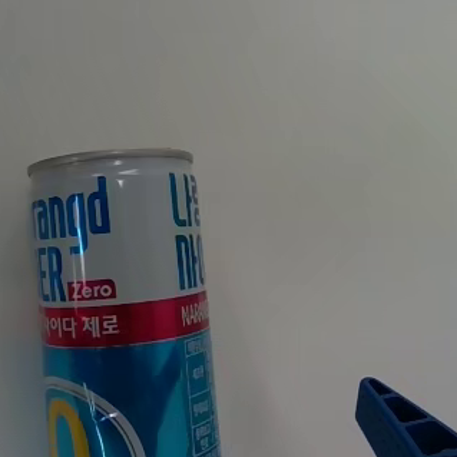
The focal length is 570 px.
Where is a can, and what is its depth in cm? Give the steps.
Position in the image: (131, 381)
Edge pixels: (45, 391), (213, 376)
Span in the image = sqrt((213 - 45)^2 + (391 - 376)^2) = 169 px
Real span ≈ 5.0 cm
Depth = focal length * real span / span in the image = 570 * 5.0 / 169 = 16.9 cm
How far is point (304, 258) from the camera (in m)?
0.24
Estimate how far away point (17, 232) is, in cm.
19.3
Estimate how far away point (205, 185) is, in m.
0.22
